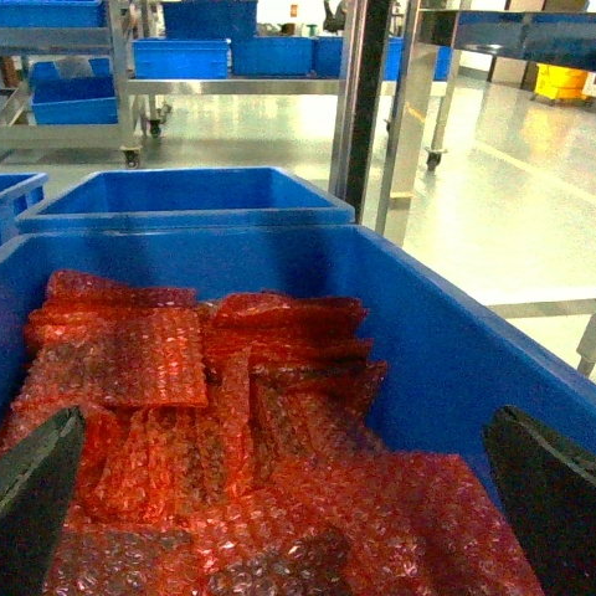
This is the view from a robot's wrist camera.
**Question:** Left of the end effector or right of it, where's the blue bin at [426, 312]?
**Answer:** right

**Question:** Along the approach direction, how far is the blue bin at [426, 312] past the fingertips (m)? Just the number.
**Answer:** 0.232

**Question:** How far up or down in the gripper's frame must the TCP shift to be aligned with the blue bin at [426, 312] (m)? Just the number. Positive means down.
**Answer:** 0.111

